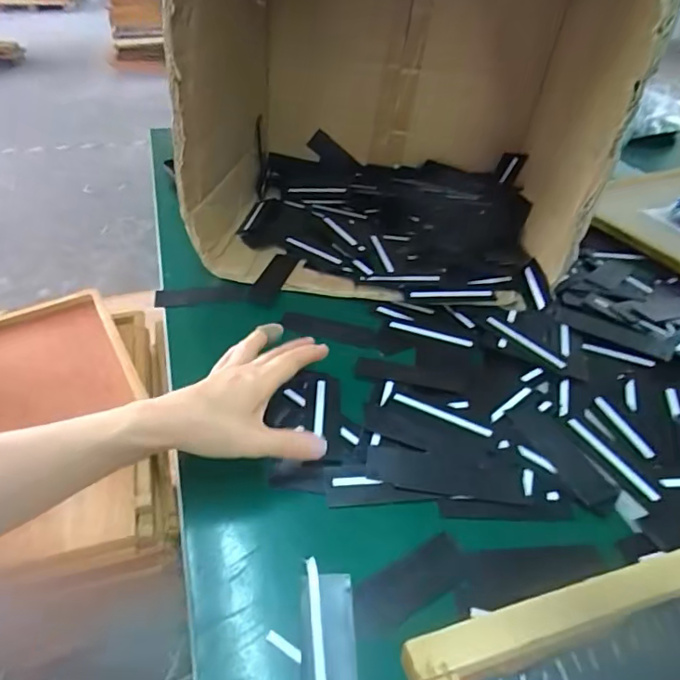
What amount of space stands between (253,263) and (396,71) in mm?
334

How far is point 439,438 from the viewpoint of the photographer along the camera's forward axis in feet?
1.374

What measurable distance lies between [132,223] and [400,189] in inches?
72.70

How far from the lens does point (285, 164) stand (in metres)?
0.767

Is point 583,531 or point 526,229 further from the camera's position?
point 526,229

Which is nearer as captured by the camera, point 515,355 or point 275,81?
point 515,355

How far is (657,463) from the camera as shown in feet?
1.402

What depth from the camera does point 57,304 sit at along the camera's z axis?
104.9 centimetres

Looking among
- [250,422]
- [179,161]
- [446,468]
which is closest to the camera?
[250,422]

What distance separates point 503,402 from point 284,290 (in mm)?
249

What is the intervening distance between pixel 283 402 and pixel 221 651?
19.2cm

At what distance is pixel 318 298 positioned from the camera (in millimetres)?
559

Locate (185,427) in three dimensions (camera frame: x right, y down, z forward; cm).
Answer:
(-10.3, 5.7, 33.2)

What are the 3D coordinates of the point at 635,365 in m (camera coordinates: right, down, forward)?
(0.276, 0.022, 0.521)

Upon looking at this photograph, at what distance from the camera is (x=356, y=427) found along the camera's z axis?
0.421 m

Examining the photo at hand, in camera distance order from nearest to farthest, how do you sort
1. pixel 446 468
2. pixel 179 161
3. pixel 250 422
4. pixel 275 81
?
1. pixel 250 422
2. pixel 446 468
3. pixel 179 161
4. pixel 275 81

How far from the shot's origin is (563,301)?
0.583 meters

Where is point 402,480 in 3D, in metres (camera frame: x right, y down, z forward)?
(0.043, 0.101, 0.387)

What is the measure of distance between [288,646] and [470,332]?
0.331 metres

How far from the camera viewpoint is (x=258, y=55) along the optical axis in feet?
2.128

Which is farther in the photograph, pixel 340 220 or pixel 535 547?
pixel 340 220

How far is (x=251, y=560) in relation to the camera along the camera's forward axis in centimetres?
33.0

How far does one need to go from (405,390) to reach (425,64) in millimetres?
486
